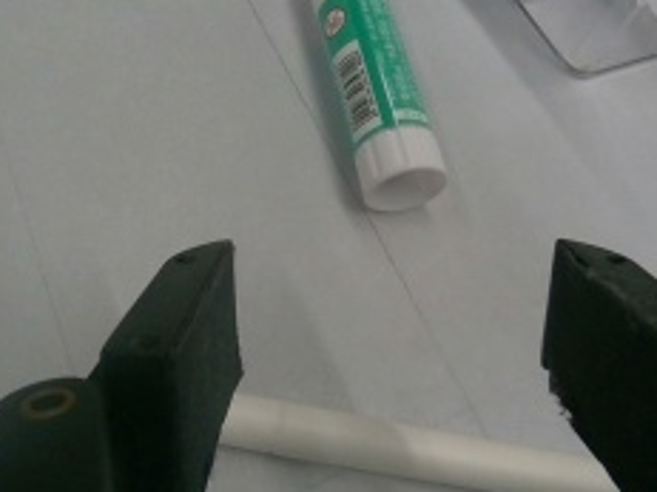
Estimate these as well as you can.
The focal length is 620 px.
Q1. Need to know the nearer one: pixel [558, 81] or pixel [527, 277].
A1. That would be pixel [527, 277].

Q2. which of pixel [152, 21] and pixel [356, 462] does the camera see from farther away
A2. Pixel [152, 21] is farther.

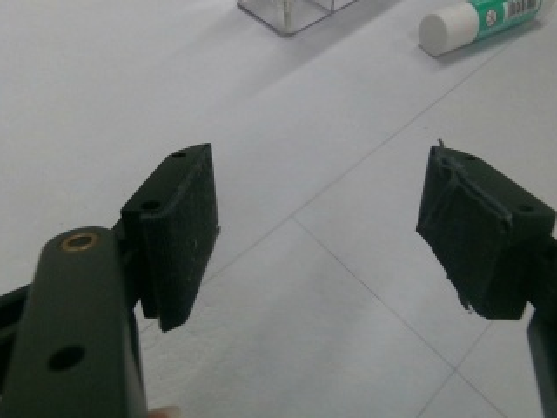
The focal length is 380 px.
Q3. Need to know the nearer one: pixel [448, 183] or pixel [488, 136].
A3. That would be pixel [448, 183].

Q4. which of pixel [40, 75] and pixel [298, 396] does the camera see from farther away
A4. Pixel [40, 75] is farther.

